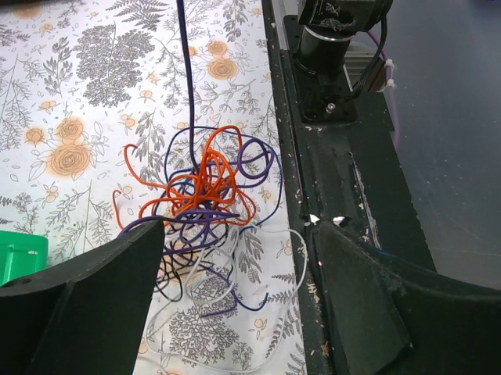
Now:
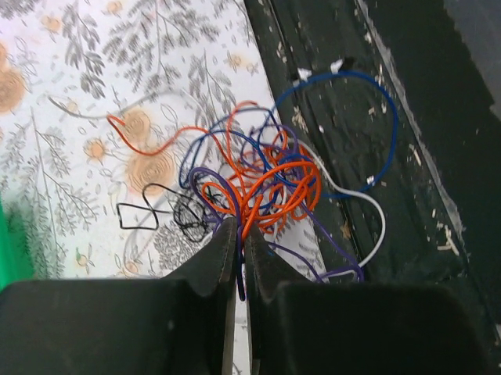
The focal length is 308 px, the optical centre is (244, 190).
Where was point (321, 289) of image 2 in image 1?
on the gripper
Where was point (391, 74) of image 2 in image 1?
[373, 237]
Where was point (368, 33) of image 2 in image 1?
[361, 203]
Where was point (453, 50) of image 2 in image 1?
[415, 232]
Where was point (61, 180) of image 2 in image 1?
hidden
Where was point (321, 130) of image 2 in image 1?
[320, 264]
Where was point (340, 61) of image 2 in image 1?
[340, 217]
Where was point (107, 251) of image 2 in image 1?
hidden
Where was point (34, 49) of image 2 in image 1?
[108, 135]
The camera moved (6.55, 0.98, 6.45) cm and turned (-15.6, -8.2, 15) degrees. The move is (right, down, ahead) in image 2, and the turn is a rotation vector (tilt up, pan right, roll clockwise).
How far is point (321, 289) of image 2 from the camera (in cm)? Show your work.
In image 1: it moves with the camera, so can't triangulate
Estimated depth ≈ 3.5 cm
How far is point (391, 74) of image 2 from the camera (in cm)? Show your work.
In image 1: (373, 237)
Lens distortion: small
Without the rotation = (373, 237) rotated by (15.6, 8.2, -15) degrees = (427, 109)
Parallax in x = 427 - 391 = 36 px
Pixels from centre = 427 - 244 = 183 px
Depth = (focal length · move right - pixels from centre · move ahead) / parallax = (308 · 6.55 - 183 · 6.45) / 36 = (2017.4 - 1180.35) / 36 = 837.05 / 36 = 23.3 cm
